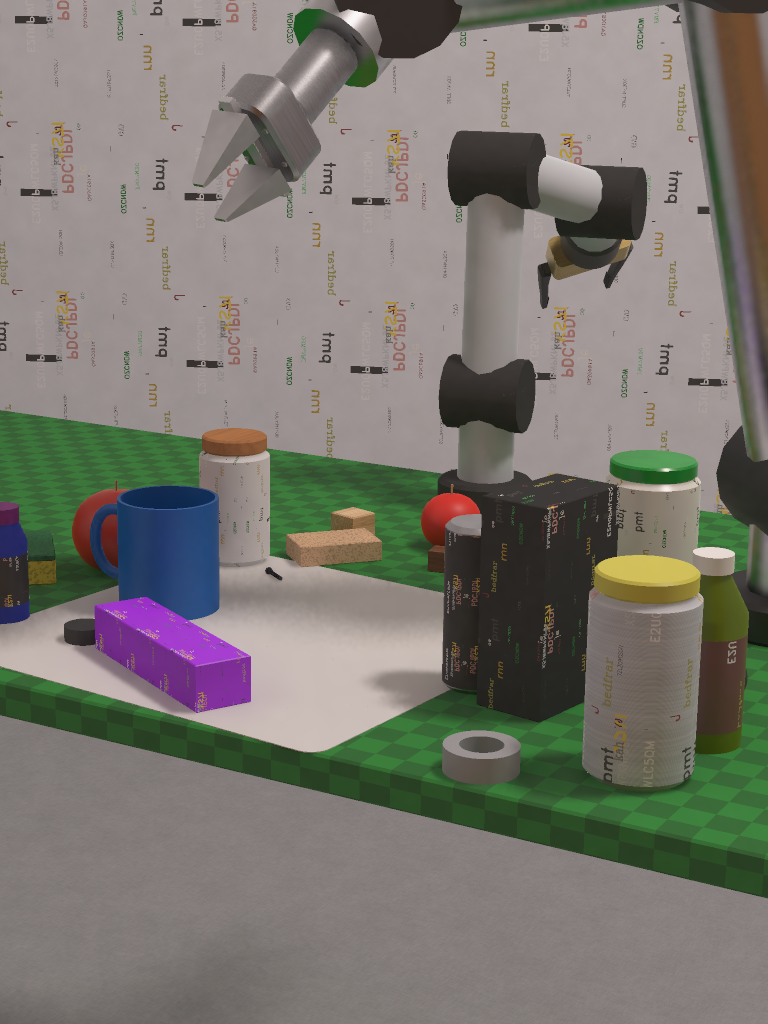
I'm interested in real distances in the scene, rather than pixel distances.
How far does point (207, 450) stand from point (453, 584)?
1.361 feet

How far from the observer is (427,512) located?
1.919 metres

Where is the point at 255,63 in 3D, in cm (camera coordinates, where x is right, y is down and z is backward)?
(-26.8, -93.4, -408.2)

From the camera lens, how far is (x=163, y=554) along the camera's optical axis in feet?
5.520

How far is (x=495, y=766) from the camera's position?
1353 mm

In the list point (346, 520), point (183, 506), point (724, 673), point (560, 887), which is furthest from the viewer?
point (560, 887)

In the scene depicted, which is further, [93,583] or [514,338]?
[514,338]

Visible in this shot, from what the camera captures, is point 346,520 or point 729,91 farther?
point 346,520

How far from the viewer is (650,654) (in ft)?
4.317

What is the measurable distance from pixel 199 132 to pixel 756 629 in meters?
2.730

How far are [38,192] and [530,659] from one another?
2.978 meters

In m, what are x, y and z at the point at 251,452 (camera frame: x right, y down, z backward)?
(-0.124, -0.056, -1.840)

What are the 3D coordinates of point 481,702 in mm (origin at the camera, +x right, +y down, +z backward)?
(75, 146, -1505)

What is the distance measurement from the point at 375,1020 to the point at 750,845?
69.15 inches

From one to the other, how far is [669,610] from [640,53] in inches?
112.94

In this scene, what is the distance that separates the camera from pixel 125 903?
10.765 feet

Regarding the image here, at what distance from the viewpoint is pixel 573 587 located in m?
1.477

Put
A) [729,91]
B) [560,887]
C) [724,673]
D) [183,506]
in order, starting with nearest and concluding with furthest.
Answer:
1. [724,673]
2. [729,91]
3. [183,506]
4. [560,887]

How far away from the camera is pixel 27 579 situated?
5.562 ft

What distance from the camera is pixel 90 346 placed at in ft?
14.036

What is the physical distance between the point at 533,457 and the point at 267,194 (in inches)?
107.63

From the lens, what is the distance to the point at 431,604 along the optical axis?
1758 mm

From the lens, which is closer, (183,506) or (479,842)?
(183,506)
